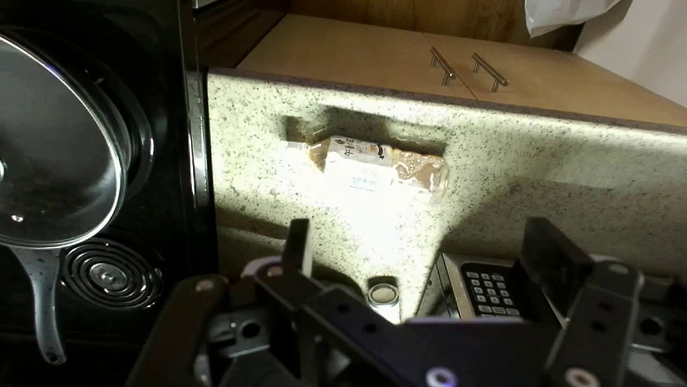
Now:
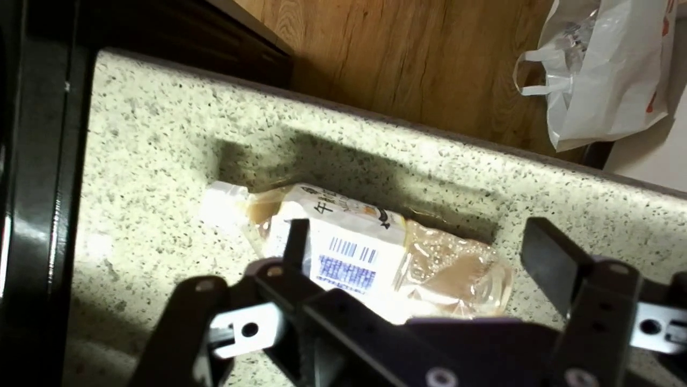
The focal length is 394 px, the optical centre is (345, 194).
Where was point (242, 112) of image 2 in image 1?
[294, 99]
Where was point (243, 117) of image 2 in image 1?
[295, 102]
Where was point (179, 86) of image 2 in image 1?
[257, 88]
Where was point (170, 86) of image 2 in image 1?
[251, 89]
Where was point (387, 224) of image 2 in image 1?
[382, 156]
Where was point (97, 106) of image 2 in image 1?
[212, 105]
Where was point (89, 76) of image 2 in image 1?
[205, 89]
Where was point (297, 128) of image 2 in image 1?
[327, 104]
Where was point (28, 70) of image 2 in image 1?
[187, 101]
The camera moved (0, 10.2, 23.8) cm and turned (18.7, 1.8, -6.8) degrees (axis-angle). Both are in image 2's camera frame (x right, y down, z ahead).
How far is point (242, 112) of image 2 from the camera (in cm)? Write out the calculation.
Match in image 1: (294, 99)
Lens distortion: small
Corrected for the turn = (294, 99) rotated by (-18.7, -1.8, 6.8) degrees = (287, 223)
Disparity in y = 223 − 112 = 111 px
Pixels from centre = 223 − 194 = 29 px
Depth = (focal length × move down − pixels from centre × move ahead) ÷ disparity = (394 × 10.2 − 29 × 23.8) ÷ 111 = (4018.8 − 690.2) ÷ 111 = 3328.6 ÷ 111 = 30.0 cm
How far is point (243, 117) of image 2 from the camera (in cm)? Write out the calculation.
Match in image 1: (295, 102)
Lens distortion: small
Corrected for the turn = (295, 102) rotated by (-18.7, -1.8, 6.8) degrees = (287, 226)
Disparity in y = 226 − 117 = 109 px
Pixels from centre = 226 − 194 = 32 px
Depth = (focal length × move down − pixels from centre × move ahead) ÷ disparity = (394 × 10.2 − 32 × 23.8) ÷ 109 = (4018.8 − 761.6) ÷ 109 = 3257.2 ÷ 109 = 29.9 cm
